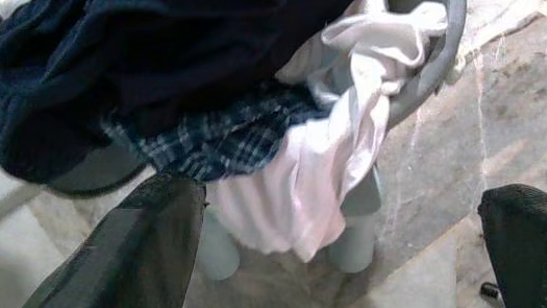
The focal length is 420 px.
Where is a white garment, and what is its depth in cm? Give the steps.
Location: (281, 208)
Opposite edges: (250, 247), (398, 15)
Apparent size = sqrt((398 - 250)^2 + (247 - 15)^2) = 275 px
Real size ≈ 20.6 cm
Distance from the camera = focal length * real size / apparent size = 420 * 20.6 / 275 = 31.5 cm
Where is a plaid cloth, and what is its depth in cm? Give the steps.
Location: (235, 140)
Opposite edges: (132, 152), (326, 114)
Apparent size = sqrt((326 - 132)^2 + (152 - 114)^2) = 198 px
Real size ≈ 13.2 cm
Distance from the camera = focal length * real size / apparent size = 420 * 13.2 / 198 = 28.0 cm
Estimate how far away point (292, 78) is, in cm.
33.3
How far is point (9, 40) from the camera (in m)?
0.255
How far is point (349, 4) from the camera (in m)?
0.311
